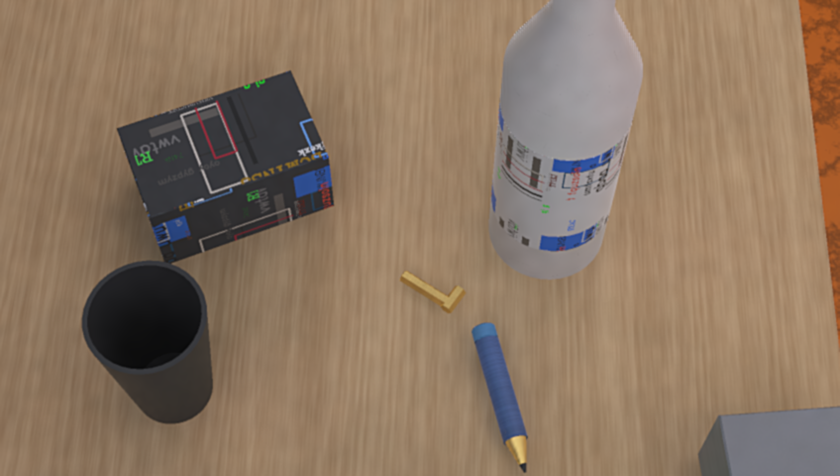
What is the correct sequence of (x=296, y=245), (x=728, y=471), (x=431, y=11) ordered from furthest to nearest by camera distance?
(x=431, y=11) → (x=296, y=245) → (x=728, y=471)

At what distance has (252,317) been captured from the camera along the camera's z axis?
902 mm

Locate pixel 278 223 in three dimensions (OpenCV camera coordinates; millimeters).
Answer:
(-93, -9, 930)

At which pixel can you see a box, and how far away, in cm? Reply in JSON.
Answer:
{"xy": [228, 166], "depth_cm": 87.8}

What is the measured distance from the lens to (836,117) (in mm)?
1746

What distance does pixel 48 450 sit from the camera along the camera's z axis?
0.86 meters

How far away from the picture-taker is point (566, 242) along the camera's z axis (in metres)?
0.87

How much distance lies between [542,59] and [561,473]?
0.869 feet

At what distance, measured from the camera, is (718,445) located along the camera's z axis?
80.2 cm

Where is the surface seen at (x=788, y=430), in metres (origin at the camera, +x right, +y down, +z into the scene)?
(0.207, 0.108, 0.793)

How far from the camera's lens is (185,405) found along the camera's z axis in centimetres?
84.2

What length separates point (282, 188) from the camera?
0.89 metres

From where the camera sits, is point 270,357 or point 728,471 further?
point 270,357

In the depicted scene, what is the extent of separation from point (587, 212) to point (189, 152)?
0.25m

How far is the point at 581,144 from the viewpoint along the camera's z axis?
0.77m

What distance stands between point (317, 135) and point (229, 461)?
0.21 meters

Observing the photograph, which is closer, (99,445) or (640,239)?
(99,445)

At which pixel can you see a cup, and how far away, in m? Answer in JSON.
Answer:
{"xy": [153, 334], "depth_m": 0.863}

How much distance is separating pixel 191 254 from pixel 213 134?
3.30 inches
